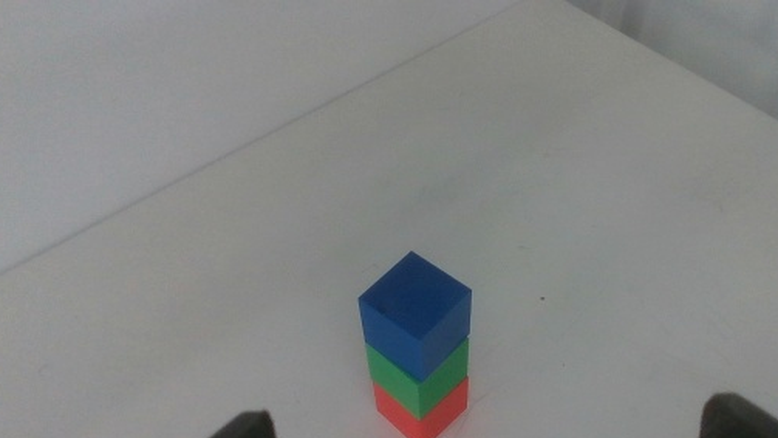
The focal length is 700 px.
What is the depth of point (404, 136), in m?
0.761
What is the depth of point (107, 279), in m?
0.643
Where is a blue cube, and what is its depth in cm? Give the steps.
Position in the image: (416, 301)
Endpoints: (384, 354), (445, 274)
Size in pixels = sqrt((445 - 384)^2 + (354 - 274)^2) = 101 px
True size: about 6.5 cm
Depth = focal length * true size / size in pixels = 700 * 6.5 / 101 = 45.0 cm
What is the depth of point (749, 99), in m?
0.944
